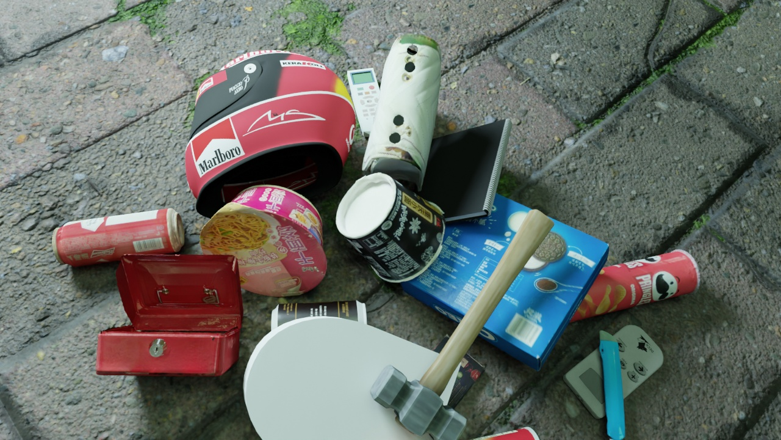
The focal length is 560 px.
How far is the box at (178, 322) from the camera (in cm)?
73.3
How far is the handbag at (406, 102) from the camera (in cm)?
83.8
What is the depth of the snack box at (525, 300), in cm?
81.3
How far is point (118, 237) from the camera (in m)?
0.794
